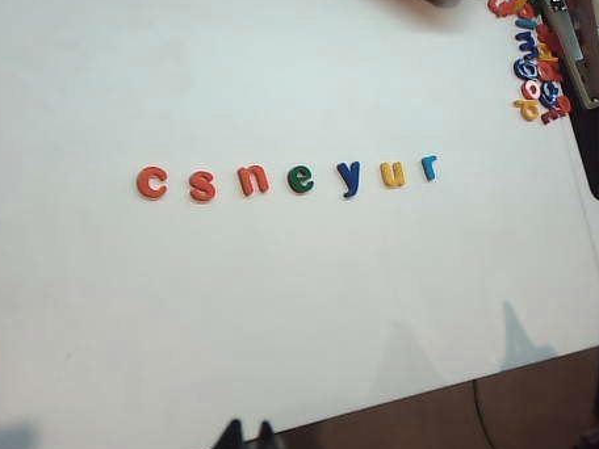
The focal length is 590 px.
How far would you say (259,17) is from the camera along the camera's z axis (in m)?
0.54

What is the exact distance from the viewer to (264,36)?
1.766 ft

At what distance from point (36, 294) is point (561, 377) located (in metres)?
1.60

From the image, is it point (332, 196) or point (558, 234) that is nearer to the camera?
point (332, 196)

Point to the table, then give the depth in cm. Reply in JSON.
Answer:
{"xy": [74, 34], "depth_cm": 45.7}

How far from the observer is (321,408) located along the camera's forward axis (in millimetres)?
485

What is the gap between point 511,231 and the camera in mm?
630

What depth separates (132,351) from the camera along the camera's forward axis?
42.7cm

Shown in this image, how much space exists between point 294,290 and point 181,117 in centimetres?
17.0

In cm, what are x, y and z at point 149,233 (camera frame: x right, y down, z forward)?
(-11.3, 0.6, 45.1)

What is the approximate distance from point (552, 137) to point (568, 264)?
15.1cm

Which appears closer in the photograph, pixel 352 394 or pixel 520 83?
pixel 352 394

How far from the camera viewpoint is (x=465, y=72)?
651 mm

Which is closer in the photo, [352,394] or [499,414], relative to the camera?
[352,394]

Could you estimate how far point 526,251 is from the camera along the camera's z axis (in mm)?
633

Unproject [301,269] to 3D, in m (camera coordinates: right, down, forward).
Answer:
(0.002, 0.038, 0.504)

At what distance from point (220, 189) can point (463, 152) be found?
277 millimetres

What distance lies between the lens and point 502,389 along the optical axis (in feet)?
5.13
